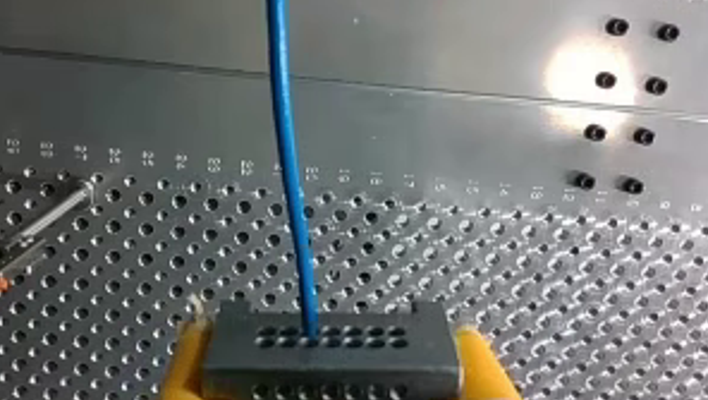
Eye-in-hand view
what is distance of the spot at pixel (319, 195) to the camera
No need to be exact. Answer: 45cm
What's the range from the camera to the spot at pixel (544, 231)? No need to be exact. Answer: 46cm
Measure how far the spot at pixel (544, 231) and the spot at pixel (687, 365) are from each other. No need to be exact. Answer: 14cm
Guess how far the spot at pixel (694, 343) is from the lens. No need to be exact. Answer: 48cm
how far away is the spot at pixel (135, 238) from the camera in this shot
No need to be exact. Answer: 45cm
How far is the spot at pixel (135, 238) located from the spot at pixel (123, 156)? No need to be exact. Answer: 5cm
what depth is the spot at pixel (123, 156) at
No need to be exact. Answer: 43cm
